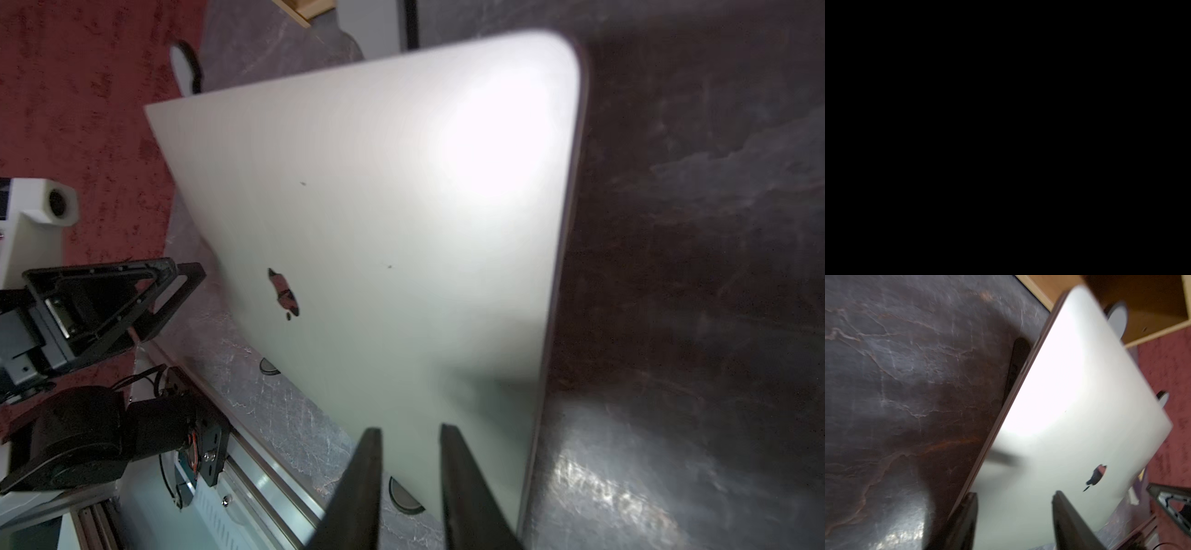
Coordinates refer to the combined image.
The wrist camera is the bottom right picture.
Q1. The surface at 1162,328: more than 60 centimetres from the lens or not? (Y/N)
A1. N

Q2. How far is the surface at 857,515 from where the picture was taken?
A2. 11.4 centimetres

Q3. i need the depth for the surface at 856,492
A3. 11.5 centimetres

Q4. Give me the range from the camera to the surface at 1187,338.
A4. 57.3 centimetres

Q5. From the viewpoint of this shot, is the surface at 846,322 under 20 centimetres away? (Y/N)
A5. Y

